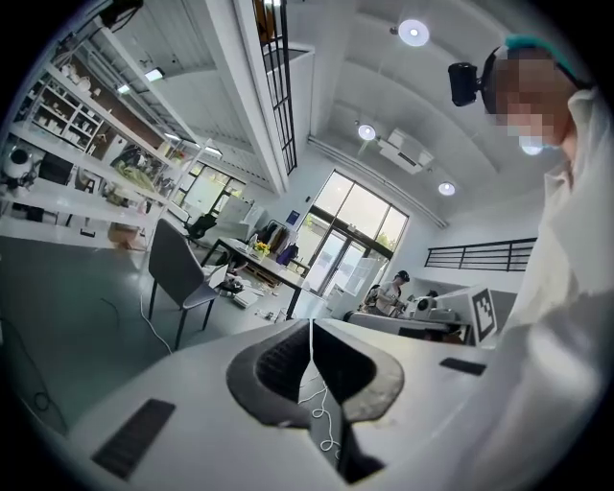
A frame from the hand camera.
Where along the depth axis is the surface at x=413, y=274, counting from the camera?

4.79 m

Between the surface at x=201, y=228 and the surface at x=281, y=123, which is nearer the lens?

the surface at x=281, y=123

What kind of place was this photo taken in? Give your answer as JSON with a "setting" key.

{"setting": "large indoor workspace"}

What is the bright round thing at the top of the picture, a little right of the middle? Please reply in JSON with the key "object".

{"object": "ceiling light"}

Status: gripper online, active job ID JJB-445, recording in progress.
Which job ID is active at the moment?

JJB-445

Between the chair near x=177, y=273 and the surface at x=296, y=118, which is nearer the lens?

the chair near x=177, y=273

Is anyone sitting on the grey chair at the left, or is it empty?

It's empty

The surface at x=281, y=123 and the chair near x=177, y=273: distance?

3.70 m

